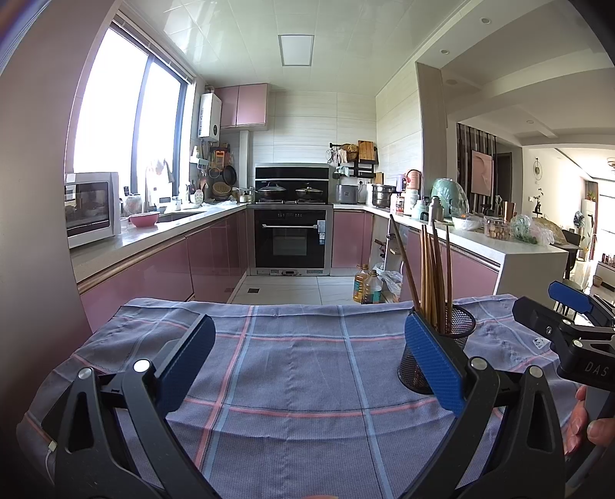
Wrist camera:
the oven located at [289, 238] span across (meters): 0.87
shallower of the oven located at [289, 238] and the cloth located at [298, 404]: cloth
